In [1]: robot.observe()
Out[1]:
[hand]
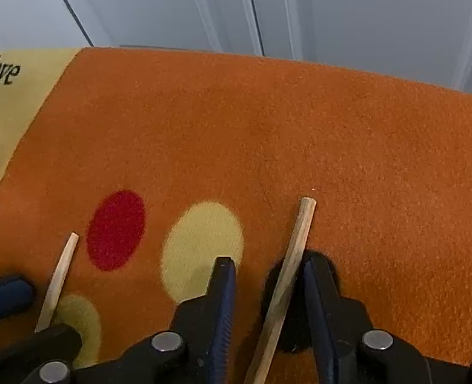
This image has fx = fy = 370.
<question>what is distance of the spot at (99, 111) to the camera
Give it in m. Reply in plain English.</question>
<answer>0.186 metres.</answer>
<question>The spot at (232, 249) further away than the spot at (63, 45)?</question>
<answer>no</answer>
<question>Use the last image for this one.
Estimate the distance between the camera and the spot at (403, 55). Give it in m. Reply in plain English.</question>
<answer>Looks like 0.531 metres.</answer>
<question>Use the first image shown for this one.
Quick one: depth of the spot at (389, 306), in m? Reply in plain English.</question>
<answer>Approximately 0.115 metres.</answer>
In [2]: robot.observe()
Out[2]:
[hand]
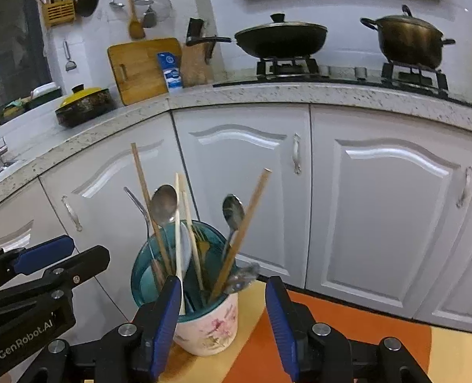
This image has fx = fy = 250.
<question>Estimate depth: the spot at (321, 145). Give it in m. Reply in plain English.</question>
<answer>Approximately 0.567 metres.</answer>
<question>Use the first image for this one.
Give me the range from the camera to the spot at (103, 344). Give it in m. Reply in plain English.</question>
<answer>About 0.129 metres.</answer>
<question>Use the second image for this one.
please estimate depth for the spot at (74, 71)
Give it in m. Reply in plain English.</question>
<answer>0.870 metres, roughly.</answer>
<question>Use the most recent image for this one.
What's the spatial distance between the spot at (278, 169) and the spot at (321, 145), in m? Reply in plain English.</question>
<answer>About 0.147 metres apart.</answer>
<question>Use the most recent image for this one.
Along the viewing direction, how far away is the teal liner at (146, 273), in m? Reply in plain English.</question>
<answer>Around 0.265 metres.</answer>
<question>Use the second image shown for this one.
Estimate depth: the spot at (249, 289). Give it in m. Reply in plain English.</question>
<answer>Its depth is about 0.359 metres.</answer>
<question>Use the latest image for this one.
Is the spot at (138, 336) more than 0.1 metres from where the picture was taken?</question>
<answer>no</answer>
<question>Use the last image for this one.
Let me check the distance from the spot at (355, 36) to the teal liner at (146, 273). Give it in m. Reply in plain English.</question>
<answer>It comes to 1.117 metres.</answer>
